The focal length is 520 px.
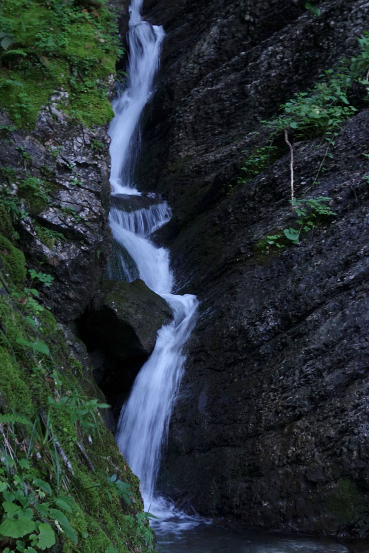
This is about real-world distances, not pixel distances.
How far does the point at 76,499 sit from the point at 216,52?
11.0 metres

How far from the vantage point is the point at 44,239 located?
19.6ft

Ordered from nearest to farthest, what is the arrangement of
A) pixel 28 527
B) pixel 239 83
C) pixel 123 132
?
pixel 28 527, pixel 239 83, pixel 123 132

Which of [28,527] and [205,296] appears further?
[205,296]

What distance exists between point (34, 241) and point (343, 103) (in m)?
5.28

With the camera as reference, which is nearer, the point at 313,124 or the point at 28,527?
the point at 28,527

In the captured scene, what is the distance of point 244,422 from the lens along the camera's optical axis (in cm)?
581

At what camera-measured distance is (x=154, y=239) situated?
950cm

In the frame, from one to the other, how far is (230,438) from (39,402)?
3695 mm

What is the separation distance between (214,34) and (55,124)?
21.2 feet

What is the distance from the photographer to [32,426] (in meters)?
2.31

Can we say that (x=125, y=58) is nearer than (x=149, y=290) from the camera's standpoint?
No

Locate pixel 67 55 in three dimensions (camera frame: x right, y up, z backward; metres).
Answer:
(-1.62, 3.07, -7.21)

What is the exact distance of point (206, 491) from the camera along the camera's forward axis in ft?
18.6

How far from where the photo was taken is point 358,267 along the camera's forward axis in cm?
593

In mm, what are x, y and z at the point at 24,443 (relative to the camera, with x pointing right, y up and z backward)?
(-688, -716, -2234)

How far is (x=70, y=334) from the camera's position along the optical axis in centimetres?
594

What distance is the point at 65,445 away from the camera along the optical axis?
2.59m

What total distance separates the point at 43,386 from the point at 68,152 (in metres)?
4.50

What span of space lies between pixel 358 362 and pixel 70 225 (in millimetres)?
3627

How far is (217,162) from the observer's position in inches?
387

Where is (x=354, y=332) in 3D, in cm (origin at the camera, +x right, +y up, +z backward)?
(182, -60, -552)

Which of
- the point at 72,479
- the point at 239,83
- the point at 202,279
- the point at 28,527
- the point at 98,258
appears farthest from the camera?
the point at 239,83
